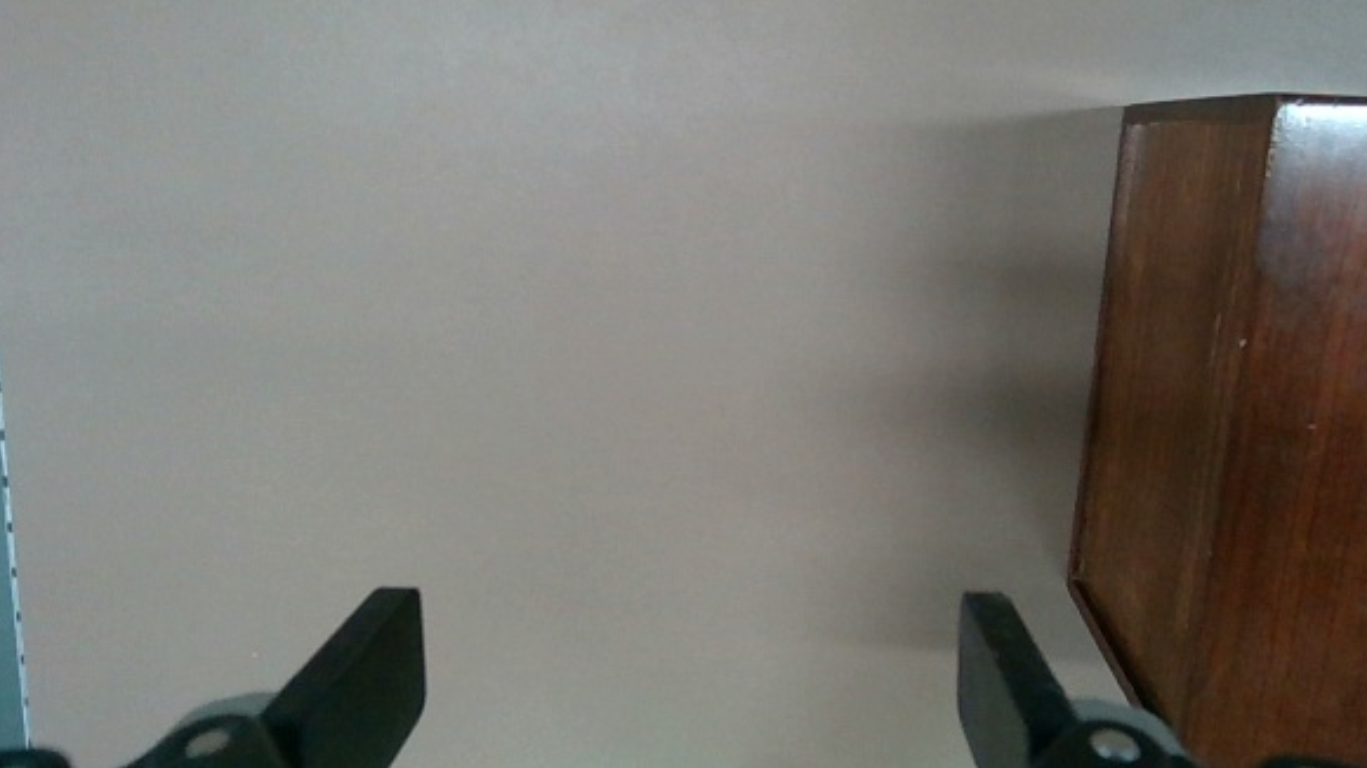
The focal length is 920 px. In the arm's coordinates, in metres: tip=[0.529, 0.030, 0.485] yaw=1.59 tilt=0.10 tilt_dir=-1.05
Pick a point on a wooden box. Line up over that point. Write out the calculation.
Wooden box: pixel (1283, 554)
Where the gripper would land: (793, 289)
Gap right in the picture ≈ 0.243 m
Gap up in the picture ≈ -0.104 m
Picture right, in the arm's axes = (cos(yaw), sin(yaw)) = (cos(1.59), sin(1.59)) = (-0.019, 1.000)
Picture up, in the arm's axes = (-sin(yaw), cos(yaw)) = (-1.000, -0.019)
Move = gap right × picture right + gap up × picture up = 0.243 × (-0.019, 1.000) + (-0.104) × (-1.000, -0.019) = (0.099, 0.245) m
Goal = tip + move = (0.529, 0.030) + (0.099, 0.245) = (0.628, 0.275) m
Length of the move = √(0.099² + 0.245²) = 0.264 m
Already lined up (within 0.02 m)? 0.264 ≥ 0.02, so no
